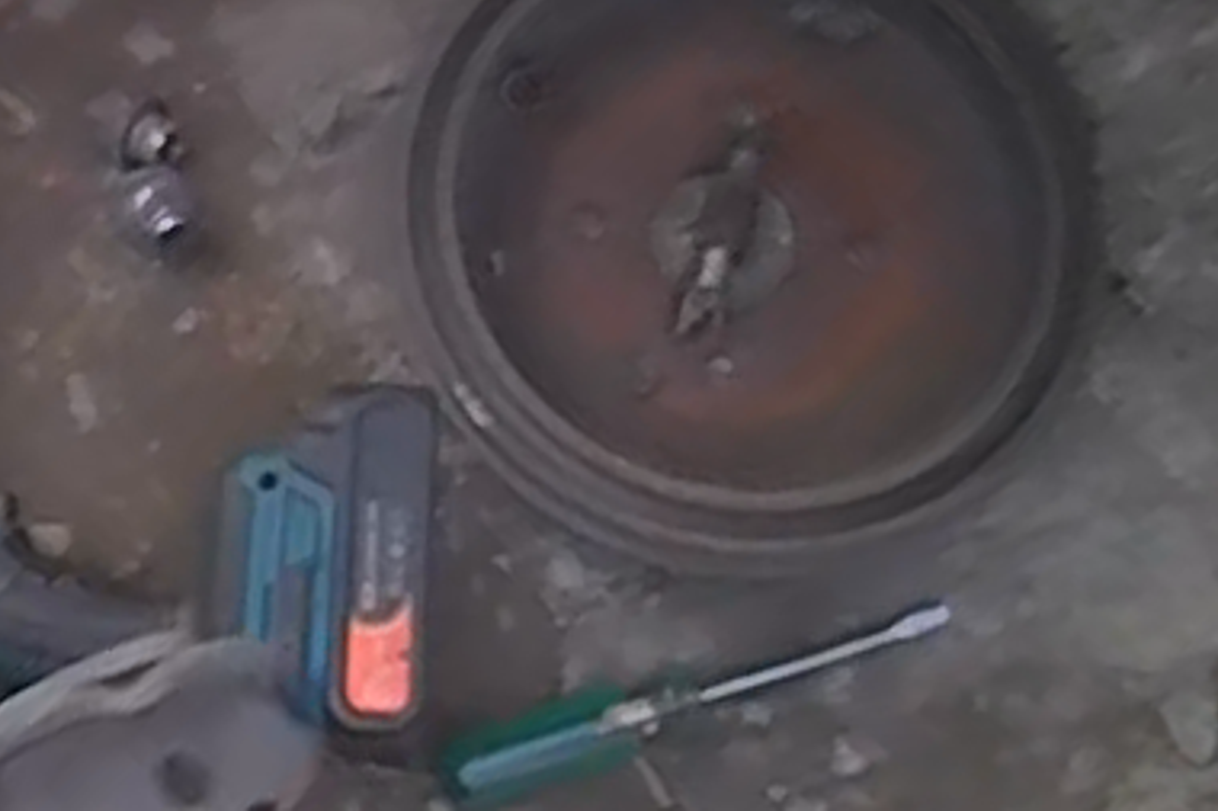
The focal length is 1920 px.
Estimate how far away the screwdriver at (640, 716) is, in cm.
63.8
